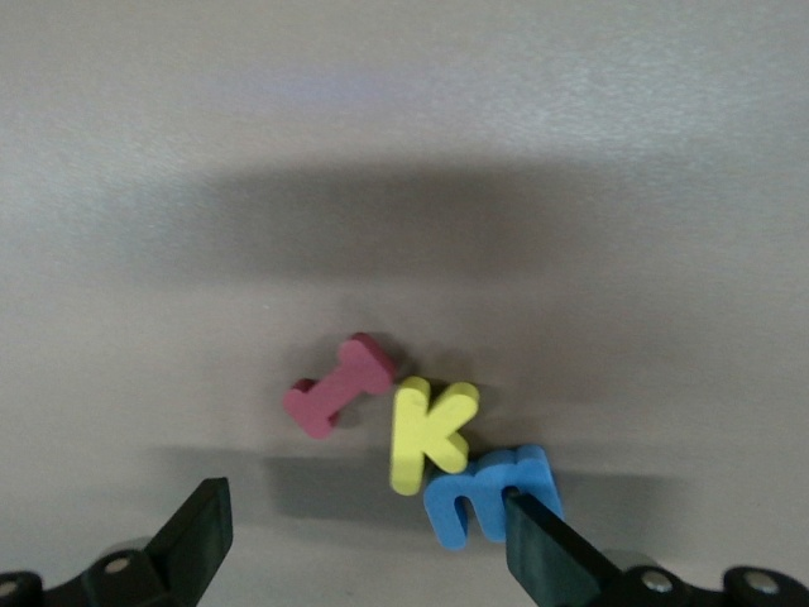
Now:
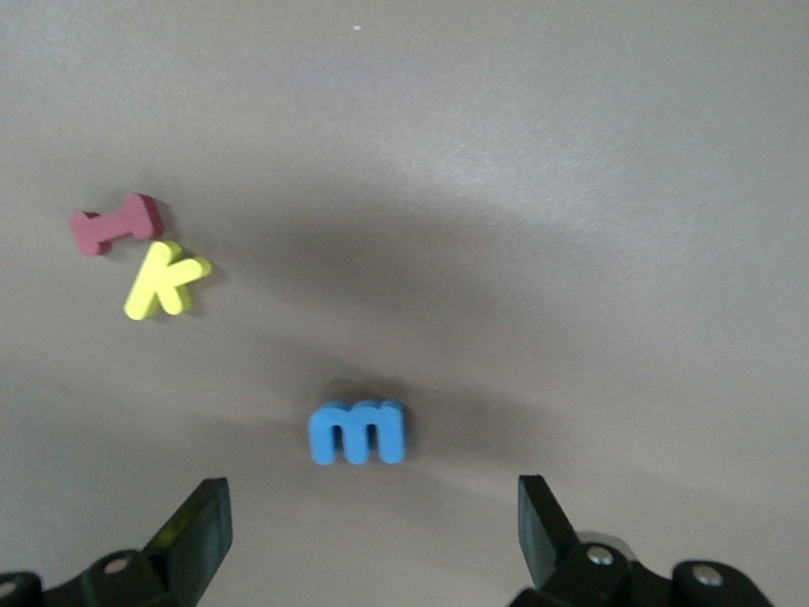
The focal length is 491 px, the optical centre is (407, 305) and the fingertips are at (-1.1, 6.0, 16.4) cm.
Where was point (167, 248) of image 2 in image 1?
[417, 392]
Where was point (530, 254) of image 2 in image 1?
out of view
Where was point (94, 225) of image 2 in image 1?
[314, 399]
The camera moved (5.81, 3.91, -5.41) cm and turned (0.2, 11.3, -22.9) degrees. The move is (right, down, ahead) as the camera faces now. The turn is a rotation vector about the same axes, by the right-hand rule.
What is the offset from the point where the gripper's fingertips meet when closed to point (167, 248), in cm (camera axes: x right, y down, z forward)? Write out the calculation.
Match in image 1: (417, 392)
Lens distortion: small
Without the rotation = (417, 392) rotated by (-0.2, -11.3, 22.9) degrees = (286, 373)
Parallax in y = 373 − 248 = 125 px
Pixels from centre = 373 − 305 = 68 px
Depth = (focal length × move down − pixels from centre × move ahead) ÷ parallax = (491 × 3.91 − 68 × (-5.41)) ÷ 125 = (1919.81 − (-367.88)) ÷ 125 = 2287.69 ÷ 125 = 18.3 cm
Right of the camera = (x − centre x) × depth ÷ focal length = (167 − 407) × 18.3 ÷ 491 = -8.9 cm
Down from the camera = (y − centre y) × depth ÷ focal length = (248 − 305) × 18.3 ÷ 491 = -2.1 cm
From the fingertips = (right, down, depth) − fingertips = (-8.9, -2.1, 18.3) − (-1.1, 6.0, 16.4) = (-7.8, -8.1, 1.9) cm
Between the fingers? no
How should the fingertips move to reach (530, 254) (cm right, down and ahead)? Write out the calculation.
Match in image 1: out of view, so can't triangulate
Estimated depth ≈ 17.8 cm
Right of the camera = (x − centre x) × depth ÷ focal length = (530 − 407) × 17.8 ÷ 491 = 4.5 cm
Down from the camera = (y − centre y) × depth ÷ focal length = (254 − 305) × 17.8 ÷ 491 = -1.8 cm
From the fingertips = (right, down, depth) − fingertips = (4.5, -1.8, 17.8) − (-1.1, 6.0, 16.4) = (5.6, -7.8, 1.4) cm
Between the fingers? no
